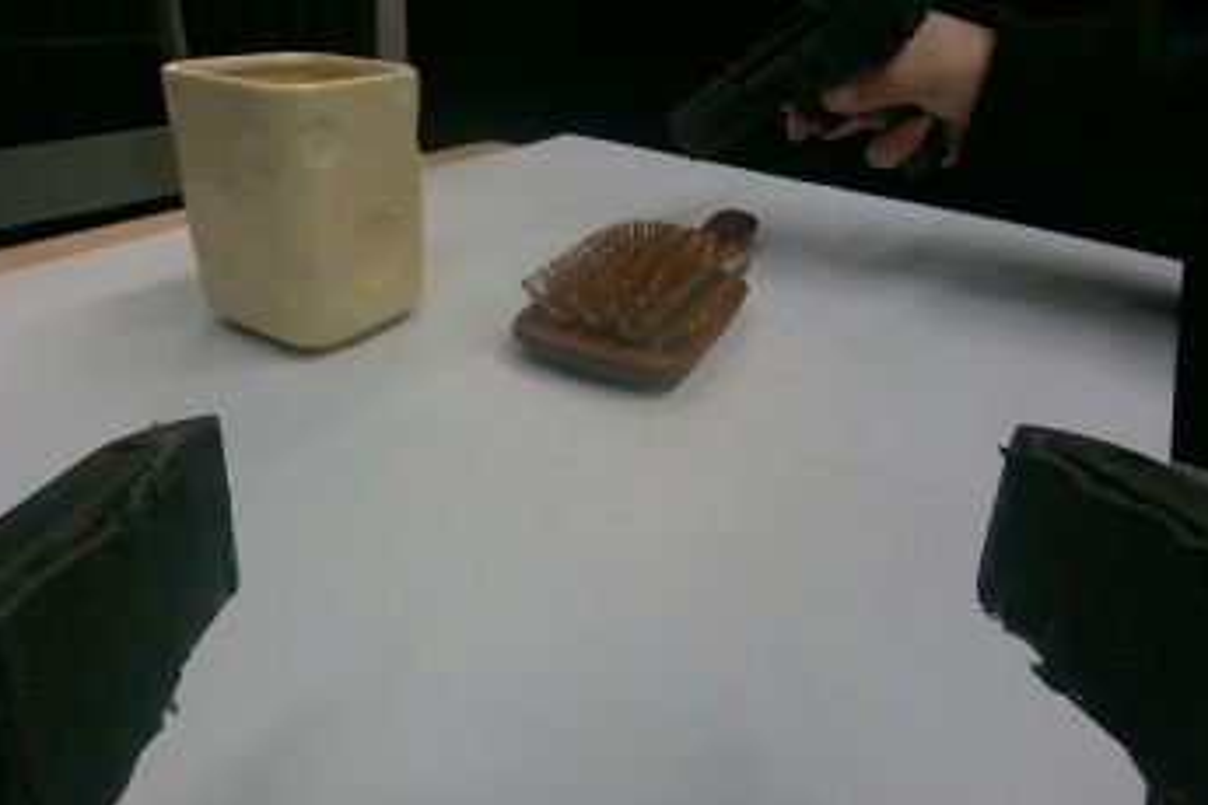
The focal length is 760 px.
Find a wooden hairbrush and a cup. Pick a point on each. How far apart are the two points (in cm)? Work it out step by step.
Wooden hairbrush: at (635, 295), depth ≈ 32.8 cm
Cup: at (292, 120), depth ≈ 27.7 cm
Difference across the image ≈ 14.3 cm
Depth difference = 32.8 − 27.7 = 5.1 cm
Straight-line distance = √(difference across the image² + depth difference²) = √(14.3² + 5.1²) = 15.2 cm
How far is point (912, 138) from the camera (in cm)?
42.7
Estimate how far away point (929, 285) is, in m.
0.44
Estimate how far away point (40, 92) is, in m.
1.55
